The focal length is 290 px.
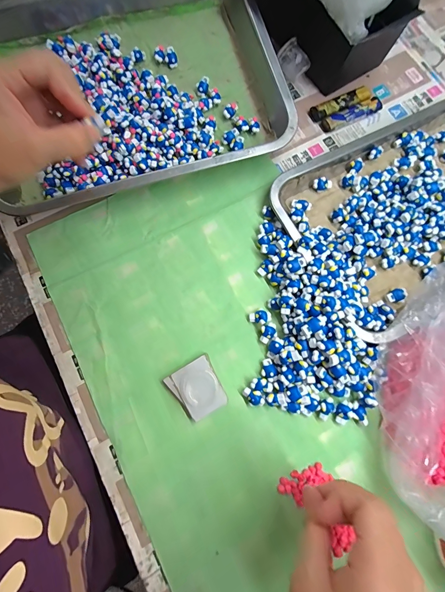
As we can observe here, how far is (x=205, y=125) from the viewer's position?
33.6 centimetres

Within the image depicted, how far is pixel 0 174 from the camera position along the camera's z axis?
0.195m

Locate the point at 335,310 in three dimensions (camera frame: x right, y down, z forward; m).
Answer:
(0.106, 0.012, 0.288)

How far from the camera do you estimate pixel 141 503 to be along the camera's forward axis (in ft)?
0.908

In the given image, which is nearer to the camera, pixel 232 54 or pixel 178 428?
pixel 178 428

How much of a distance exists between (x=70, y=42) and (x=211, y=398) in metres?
0.445

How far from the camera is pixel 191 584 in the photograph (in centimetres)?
26.9

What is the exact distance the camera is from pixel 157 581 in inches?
10.52

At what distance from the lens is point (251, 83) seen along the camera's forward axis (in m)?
0.353

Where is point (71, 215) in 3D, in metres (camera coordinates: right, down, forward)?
(-0.179, -0.096, 0.322)

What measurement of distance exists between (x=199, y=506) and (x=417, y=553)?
7.75 inches

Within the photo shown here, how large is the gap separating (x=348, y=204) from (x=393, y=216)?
47 mm

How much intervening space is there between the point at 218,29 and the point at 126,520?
0.558m

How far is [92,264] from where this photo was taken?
31.1 cm

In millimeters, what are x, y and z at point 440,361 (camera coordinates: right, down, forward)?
(184, 54, 267)

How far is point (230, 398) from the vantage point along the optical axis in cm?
29.6

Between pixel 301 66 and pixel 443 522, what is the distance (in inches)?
19.11

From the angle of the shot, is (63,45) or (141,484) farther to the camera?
(63,45)

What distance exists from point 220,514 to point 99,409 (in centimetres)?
14.8

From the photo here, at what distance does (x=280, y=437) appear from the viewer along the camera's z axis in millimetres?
298
